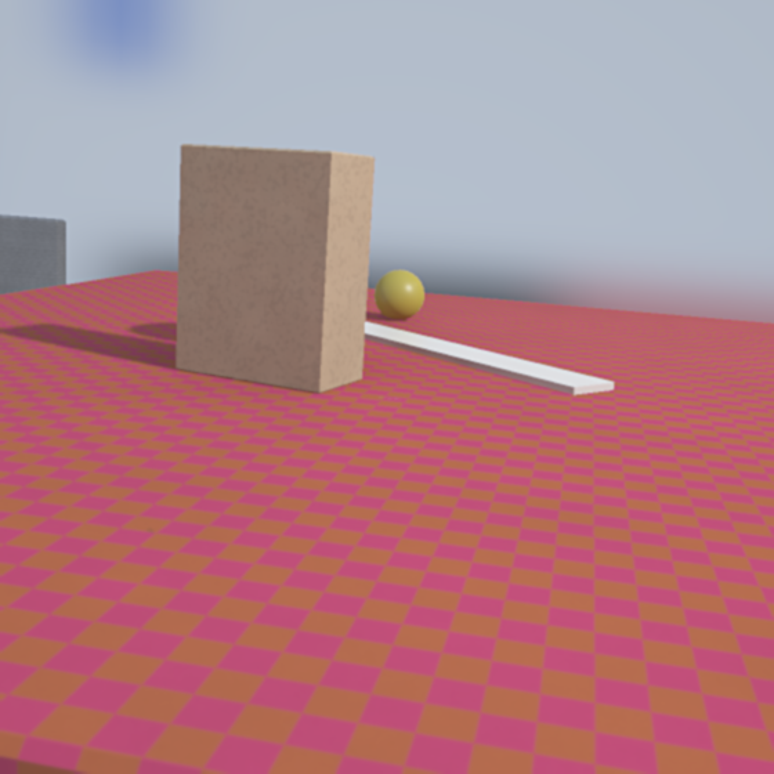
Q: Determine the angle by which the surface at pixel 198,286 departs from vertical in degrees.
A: 0
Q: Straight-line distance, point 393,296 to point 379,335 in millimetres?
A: 71
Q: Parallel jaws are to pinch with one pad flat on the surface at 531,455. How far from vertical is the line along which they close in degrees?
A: 0
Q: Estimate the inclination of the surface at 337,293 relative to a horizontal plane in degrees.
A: 90
